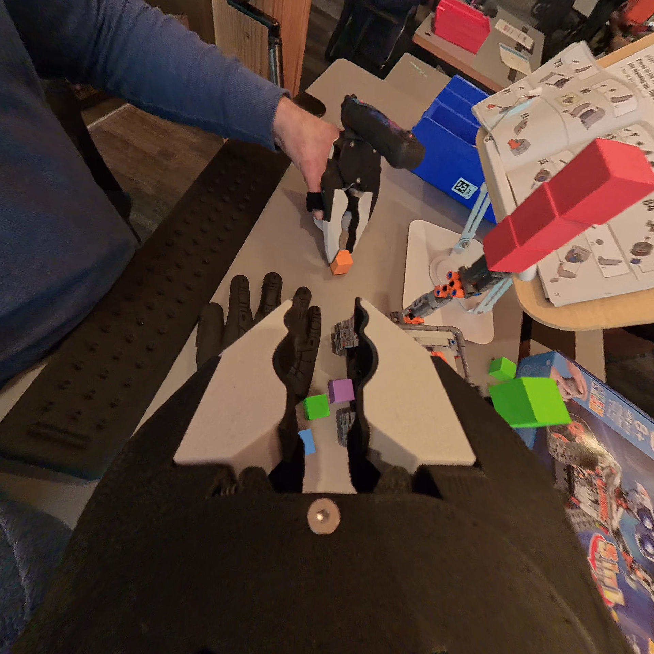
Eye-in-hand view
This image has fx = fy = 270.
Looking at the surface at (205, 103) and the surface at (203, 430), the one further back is the surface at (205, 103).
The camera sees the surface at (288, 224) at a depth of 44.5 cm.
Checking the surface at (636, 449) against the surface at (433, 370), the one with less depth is the surface at (433, 370).
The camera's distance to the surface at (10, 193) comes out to 20.2 cm.
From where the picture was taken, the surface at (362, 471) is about 31.8 cm away.
